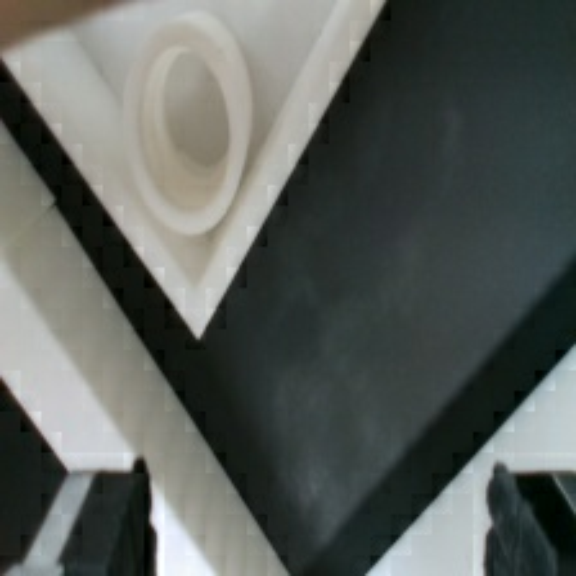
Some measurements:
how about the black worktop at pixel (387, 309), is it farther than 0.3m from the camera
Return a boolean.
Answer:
False
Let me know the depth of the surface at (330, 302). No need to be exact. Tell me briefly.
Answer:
0.15m, roughly.
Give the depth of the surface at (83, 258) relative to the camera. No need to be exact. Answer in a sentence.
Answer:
It's about 0.15m away.
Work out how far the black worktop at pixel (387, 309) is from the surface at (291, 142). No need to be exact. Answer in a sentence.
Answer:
My estimate is 0.05m.
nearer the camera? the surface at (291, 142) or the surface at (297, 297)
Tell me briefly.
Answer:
The surface at (291, 142), by the look of it.
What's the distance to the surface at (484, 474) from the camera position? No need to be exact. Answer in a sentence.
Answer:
I'd say 0.16m.
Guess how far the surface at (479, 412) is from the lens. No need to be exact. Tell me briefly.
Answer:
0.16m, roughly.
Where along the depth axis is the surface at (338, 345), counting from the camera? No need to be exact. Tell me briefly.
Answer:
About 0.15m.
